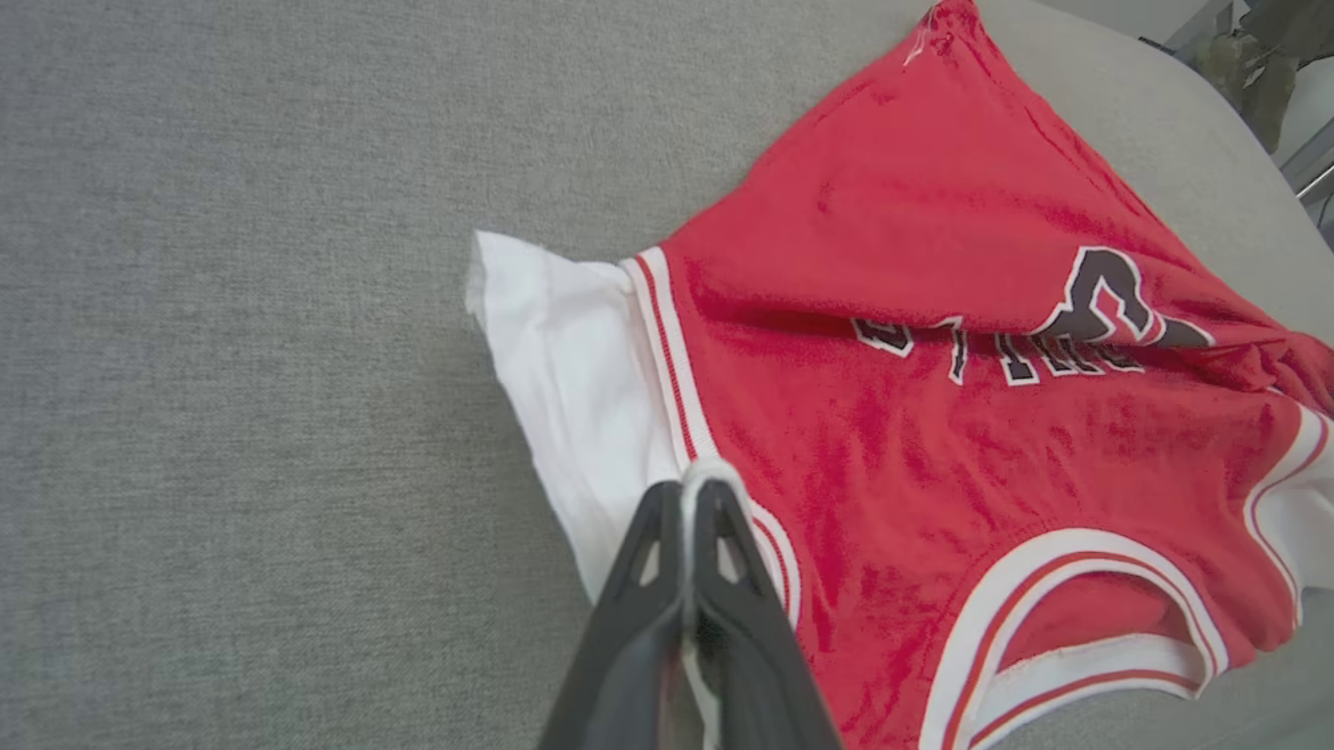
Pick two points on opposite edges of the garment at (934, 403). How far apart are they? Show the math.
Real size ≈ 24.5 cm
Edges: (794, 126), (1082, 697)
Size in the image = √((1082 - 794)² + (697 - 126)²) = 640 px
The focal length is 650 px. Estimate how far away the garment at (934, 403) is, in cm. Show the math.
Distance = focal length · real size / size in the image = 650 · 24.5 / 640 = 24.9 cm
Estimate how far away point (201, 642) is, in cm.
14.6
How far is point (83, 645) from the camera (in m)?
0.139
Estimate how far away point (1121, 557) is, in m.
0.241
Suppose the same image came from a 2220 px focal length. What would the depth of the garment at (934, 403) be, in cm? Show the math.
Distance = focal length · real size / size in the image = 2220 · 24.5 / 640 = 85.0 cm
